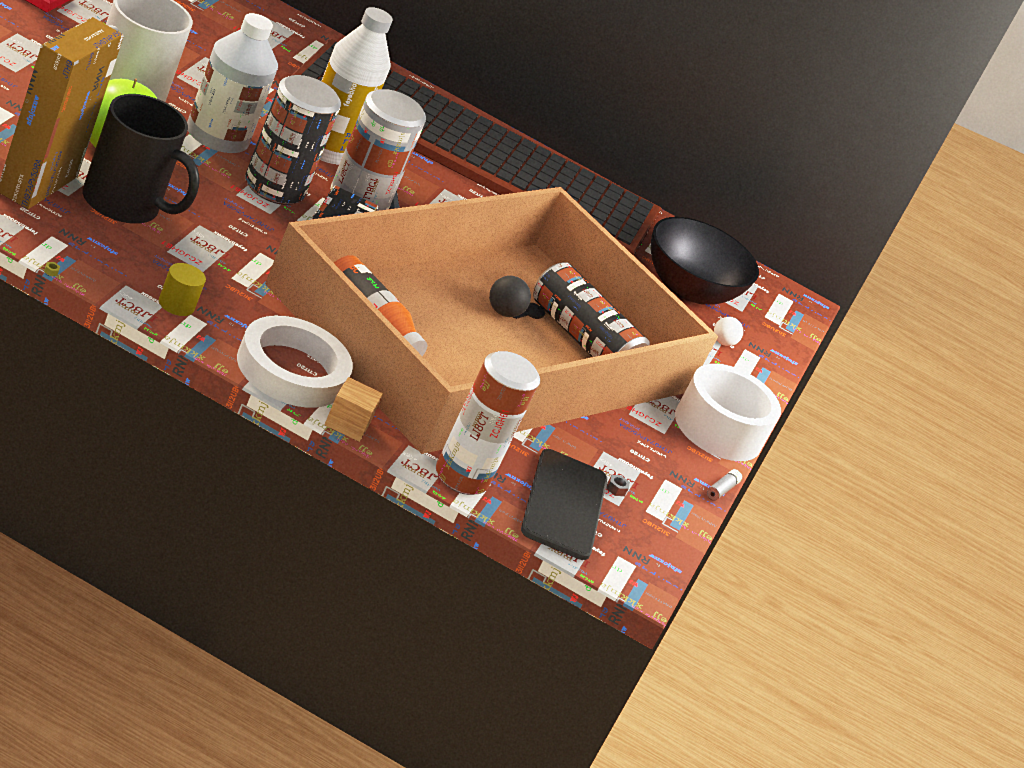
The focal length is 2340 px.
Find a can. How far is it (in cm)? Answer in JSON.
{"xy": [380, 147], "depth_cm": 241.3}
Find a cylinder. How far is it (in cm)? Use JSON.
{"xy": [182, 289], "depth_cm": 217.9}
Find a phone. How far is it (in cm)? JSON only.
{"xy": [564, 504], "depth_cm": 217.6}
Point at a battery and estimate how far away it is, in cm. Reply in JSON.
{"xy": [724, 485], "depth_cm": 229.3}
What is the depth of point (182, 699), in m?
3.177
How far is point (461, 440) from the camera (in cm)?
211.3
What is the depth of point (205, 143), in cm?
245.4
